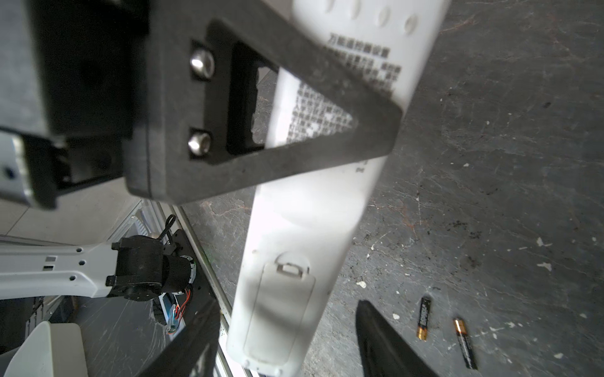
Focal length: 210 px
Q1. Where is the battery cover at column 281, row 310 relative to my fingertips, in my own frame (cm)? Number only. Count right and down and forward as positive.
A1. (-0.3, +1.0, +0.7)

